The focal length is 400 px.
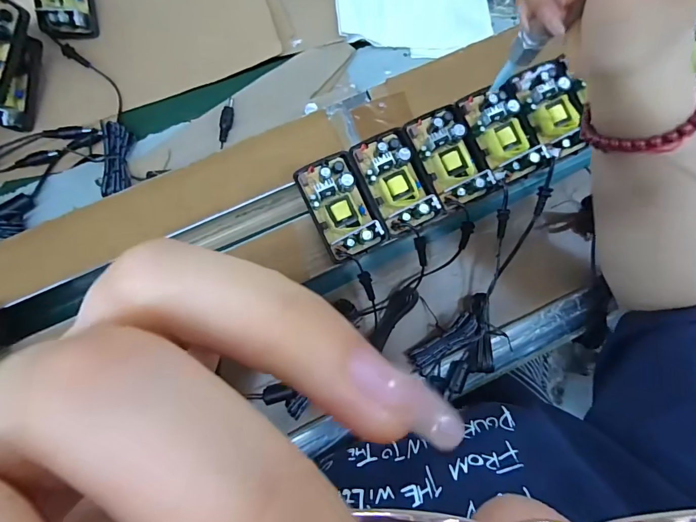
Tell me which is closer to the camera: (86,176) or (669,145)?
(669,145)

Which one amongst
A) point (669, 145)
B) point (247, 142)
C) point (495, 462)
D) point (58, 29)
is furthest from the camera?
point (58, 29)

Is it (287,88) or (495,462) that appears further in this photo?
(287,88)

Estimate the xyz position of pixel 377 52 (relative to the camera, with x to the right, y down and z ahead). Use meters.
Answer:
(0.029, -0.203, 0.389)

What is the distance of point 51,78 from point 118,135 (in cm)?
9.0

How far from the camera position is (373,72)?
0.39m

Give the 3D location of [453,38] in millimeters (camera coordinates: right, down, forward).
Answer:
(104, -218, 393)

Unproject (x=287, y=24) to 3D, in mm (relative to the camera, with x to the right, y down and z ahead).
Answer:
(-58, -225, 381)

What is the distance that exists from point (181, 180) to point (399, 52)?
9.58 inches

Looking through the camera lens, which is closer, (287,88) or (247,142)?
(247,142)

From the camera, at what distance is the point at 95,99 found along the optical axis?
368mm

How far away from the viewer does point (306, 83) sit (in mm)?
378

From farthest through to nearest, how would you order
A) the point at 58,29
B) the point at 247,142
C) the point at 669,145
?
the point at 58,29, the point at 247,142, the point at 669,145

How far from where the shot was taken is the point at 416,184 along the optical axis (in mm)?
320

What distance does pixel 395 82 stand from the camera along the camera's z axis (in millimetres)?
338

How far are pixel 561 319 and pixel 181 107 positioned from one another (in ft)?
1.32

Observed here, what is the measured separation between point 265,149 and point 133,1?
0.630ft

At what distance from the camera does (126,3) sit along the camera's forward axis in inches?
14.24

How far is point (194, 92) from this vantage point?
37.3 cm

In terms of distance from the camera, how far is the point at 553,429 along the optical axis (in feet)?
0.95

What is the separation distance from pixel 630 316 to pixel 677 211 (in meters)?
0.10

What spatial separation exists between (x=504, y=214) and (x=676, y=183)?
11.1 cm

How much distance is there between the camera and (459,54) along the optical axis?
1.128 feet
